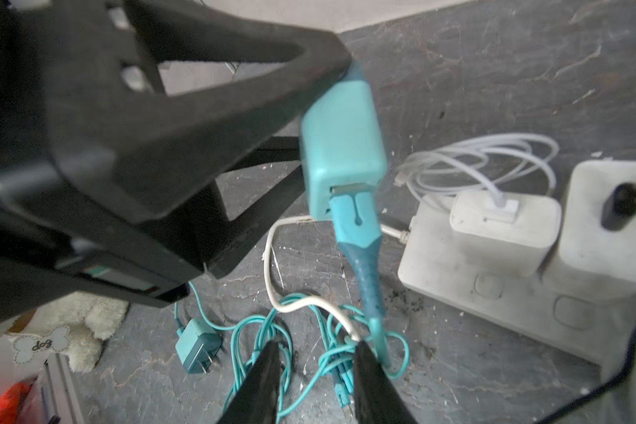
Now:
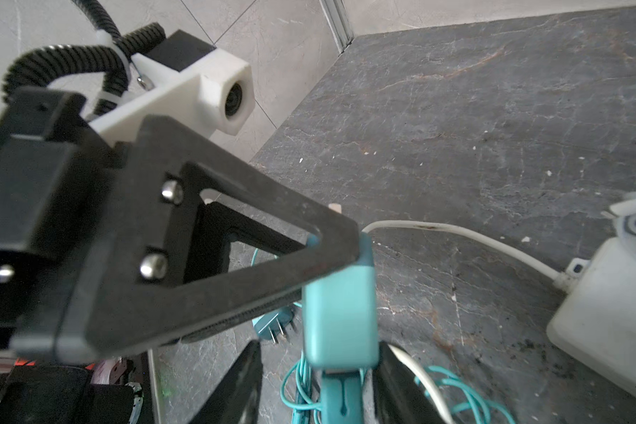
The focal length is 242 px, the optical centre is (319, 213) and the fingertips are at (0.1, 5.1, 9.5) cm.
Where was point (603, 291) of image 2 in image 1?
[422, 237]
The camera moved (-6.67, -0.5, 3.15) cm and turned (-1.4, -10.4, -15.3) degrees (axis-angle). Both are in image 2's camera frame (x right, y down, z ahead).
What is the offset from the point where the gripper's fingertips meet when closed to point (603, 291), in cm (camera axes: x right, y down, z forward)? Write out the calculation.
Same point in image 1: (422, 237)
Lens distortion: small
With the camera's turn undone = (422, 237) rotated by (1.4, 10.4, 15.3) degrees = (467, 268)
Parallax in x = 467 - 603 = -136 px
Pixels from centre = 467 - 319 = 148 px
Depth = (focal length * move right - pixels from centre * move ahead) / parallax = (242 * (-6.67) - 148 * 3.15) / (-136) = (-1614.14 - 466.2) / (-136) = -2080.34 / (-136) = 15.3 cm
Right of the camera: about 18.0 cm
Down from the camera: about 4.6 cm
From the fingertips = (right, down, depth) - fingertips = (18.0, 4.6, 15.3) - (0.1, 5.1, 9.5) = (17.9, -0.5, 5.8) cm
Between the fingers? no
